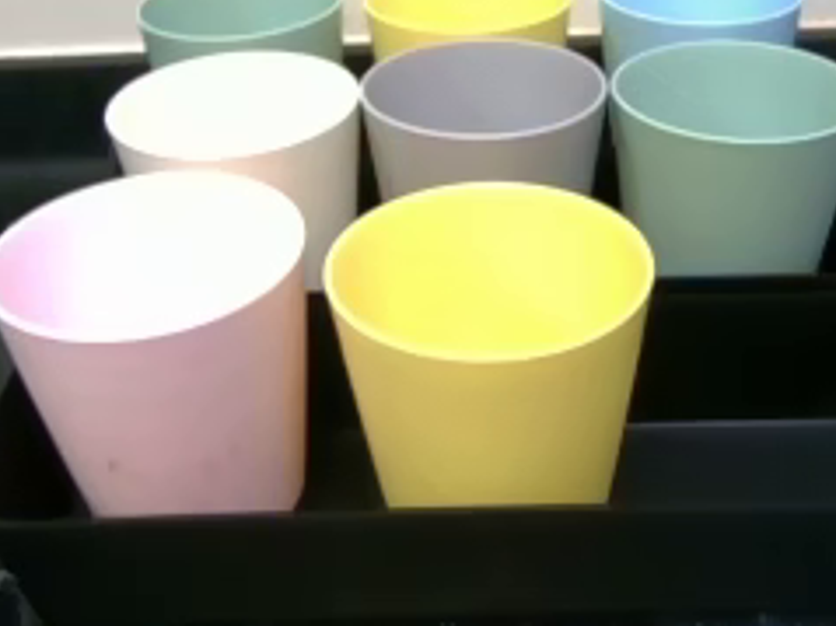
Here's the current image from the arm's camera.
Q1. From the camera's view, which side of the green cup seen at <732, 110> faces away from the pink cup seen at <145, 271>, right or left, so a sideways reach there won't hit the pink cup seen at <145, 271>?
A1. Right

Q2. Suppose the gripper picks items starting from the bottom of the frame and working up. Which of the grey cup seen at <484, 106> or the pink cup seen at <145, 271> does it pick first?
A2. The pink cup

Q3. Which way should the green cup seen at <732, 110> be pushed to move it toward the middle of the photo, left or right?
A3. Left

